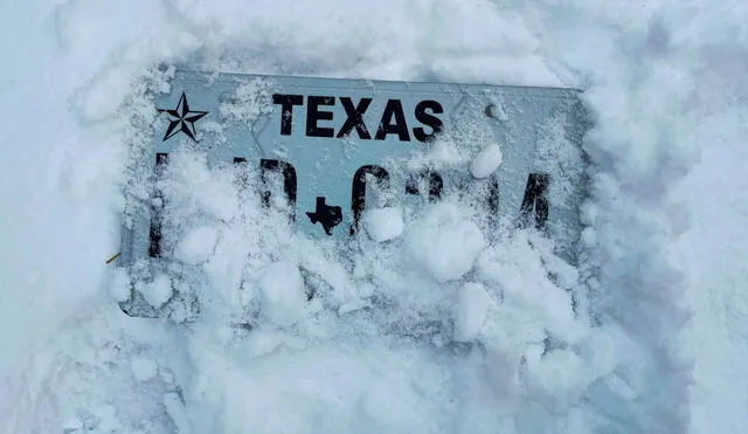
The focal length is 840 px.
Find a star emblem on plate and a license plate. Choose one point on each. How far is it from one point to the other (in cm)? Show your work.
Star emblem on plate: at (182, 119), depth ≈ 59.5 cm
License plate: at (373, 149), depth ≈ 58.8 cm
Difference in the image plane ≈ 13.6 cm
Depth difference = 59.5 - 58.8 = 0.7 cm
Distance = sqrt(difference in the image plane^2 + depth difference^2) = sqrt(13.6^2 + 0.7^2) = 13.6 cm
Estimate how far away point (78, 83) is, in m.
0.593
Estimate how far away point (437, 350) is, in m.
0.580
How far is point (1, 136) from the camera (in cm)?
59.5
